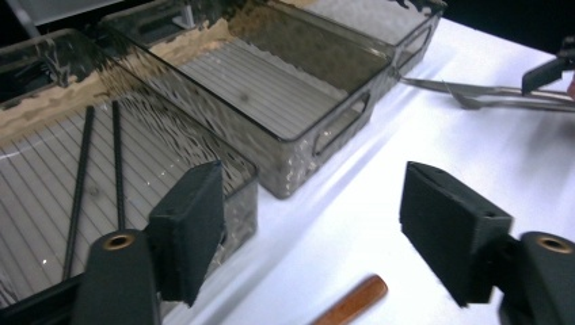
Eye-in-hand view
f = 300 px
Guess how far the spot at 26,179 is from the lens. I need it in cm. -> Around 26.0 cm.
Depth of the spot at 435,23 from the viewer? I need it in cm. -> Around 36.8 cm.
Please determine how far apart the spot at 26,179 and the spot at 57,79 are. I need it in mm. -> Around 106 mm.
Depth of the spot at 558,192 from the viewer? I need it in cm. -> Around 28.4 cm.
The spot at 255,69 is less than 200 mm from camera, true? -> No.
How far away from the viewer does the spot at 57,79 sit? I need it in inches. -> Around 11.6 in.
